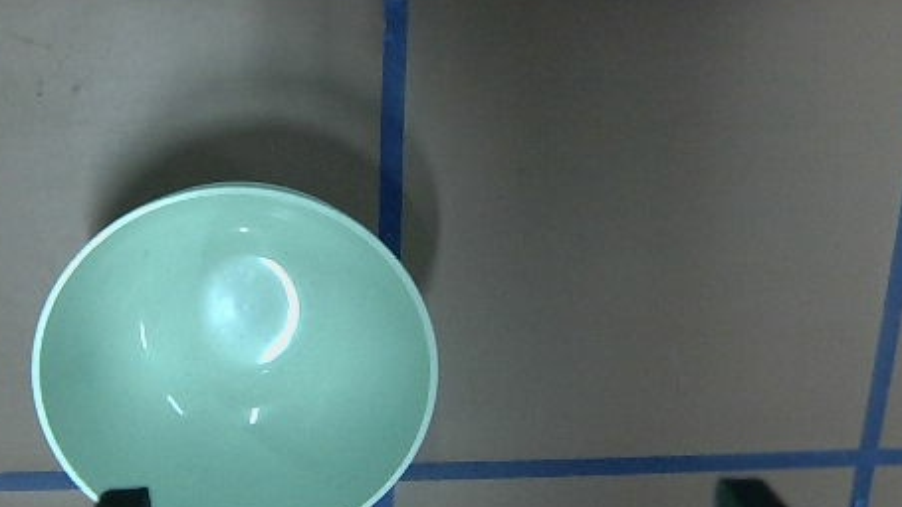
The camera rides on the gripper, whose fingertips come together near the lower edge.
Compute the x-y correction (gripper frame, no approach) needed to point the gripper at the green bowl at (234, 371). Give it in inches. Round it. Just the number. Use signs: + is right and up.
[-3, -2]
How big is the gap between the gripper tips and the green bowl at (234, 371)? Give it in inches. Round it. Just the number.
9
